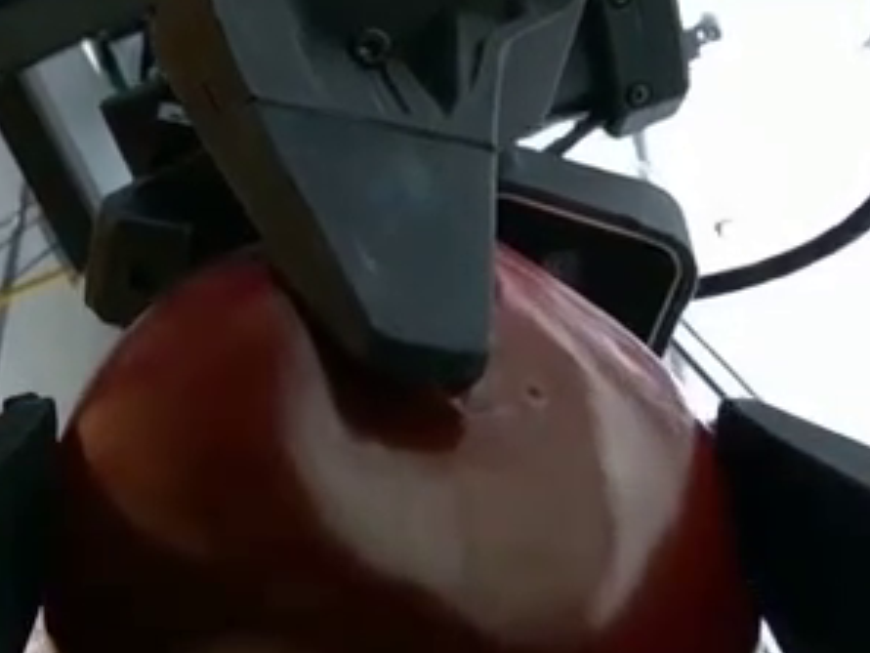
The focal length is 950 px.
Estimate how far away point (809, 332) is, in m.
3.73
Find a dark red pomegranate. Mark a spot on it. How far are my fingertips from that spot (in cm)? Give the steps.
Where the fingertips would meet: at (404, 435), depth ~ 10.9 cm
Dark red pomegranate: at (399, 598), depth ~ 8.5 cm
Ahead = object depth - fingertip depth = 8.5 - 10.9 = -2.4 cm
Right of the fingertips ~ -0.3 cm
Down from the fingertips ~ 1.1 cm
Distance = sqrt(ahead**2 + right**2 + down**2) = sqrt((-2.4)**2 + (-0.3)**2 + 1.1**2) = 2.7 cm
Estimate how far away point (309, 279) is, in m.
0.10
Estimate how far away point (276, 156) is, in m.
0.11
